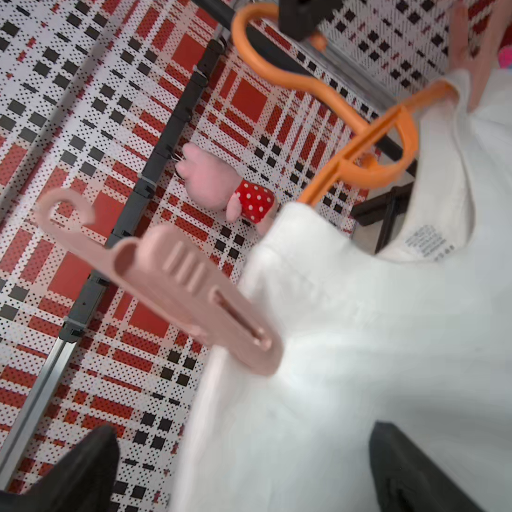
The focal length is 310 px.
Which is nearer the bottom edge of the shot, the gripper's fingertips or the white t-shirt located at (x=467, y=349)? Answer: the gripper's fingertips
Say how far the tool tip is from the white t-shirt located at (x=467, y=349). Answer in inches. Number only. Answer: 3.6
